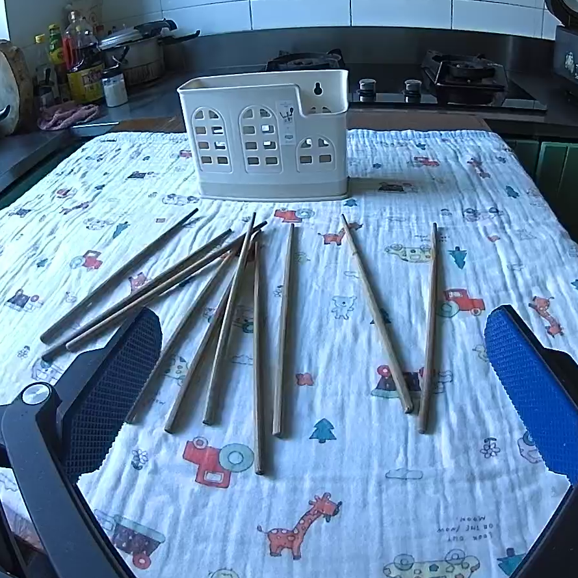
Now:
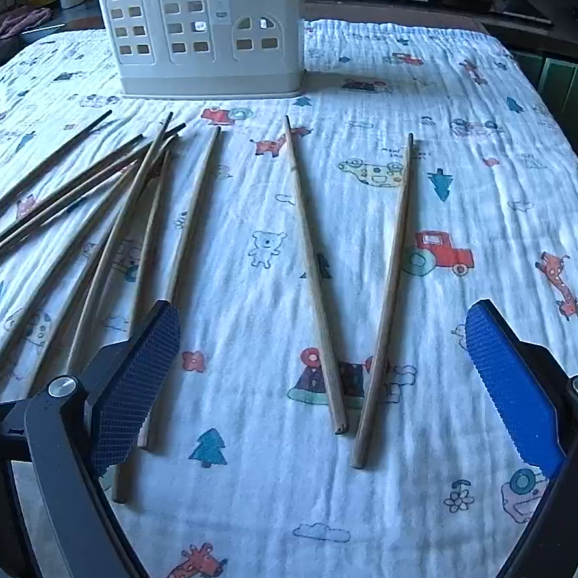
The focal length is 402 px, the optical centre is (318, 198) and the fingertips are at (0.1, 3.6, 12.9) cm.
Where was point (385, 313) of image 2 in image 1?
[428, 341]
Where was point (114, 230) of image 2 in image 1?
[230, 300]
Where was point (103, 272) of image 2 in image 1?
[227, 328]
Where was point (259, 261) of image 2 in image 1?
[340, 315]
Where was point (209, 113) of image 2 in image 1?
[280, 213]
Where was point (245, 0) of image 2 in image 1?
[306, 125]
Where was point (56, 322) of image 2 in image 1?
[193, 362]
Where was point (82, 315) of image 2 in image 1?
[216, 357]
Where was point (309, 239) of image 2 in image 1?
[372, 299]
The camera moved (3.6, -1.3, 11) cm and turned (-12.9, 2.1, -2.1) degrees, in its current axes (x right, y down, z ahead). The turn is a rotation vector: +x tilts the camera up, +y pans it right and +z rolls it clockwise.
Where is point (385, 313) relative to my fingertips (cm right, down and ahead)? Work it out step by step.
In image 1: (428, 341)
Lens distortion: too large to triangulate
Estimated depth ≈ 19.1 cm
Right of the camera ≈ 3.3 cm
Down from the camera ≈ 5.7 cm
Offset = (right, down, depth) - fingertips = (3.3, 5.7, 19.1) - (0.1, 3.6, 12.9) = (3.2, 2.1, 6.2) cm
Between the fingers? no
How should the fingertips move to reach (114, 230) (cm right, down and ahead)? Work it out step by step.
In image 1: (230, 300)
Lens distortion: too large to triangulate
Estimated depth ≈ 22.0 cm
Right of the camera ≈ -12.3 cm
Down from the camera ≈ 1.9 cm
Offset = (right, down, depth) - fingertips = (-12.3, 1.9, 22.0) - (0.1, 3.6, 12.9) = (-12.4, -1.7, 9.1) cm
Between the fingers? no
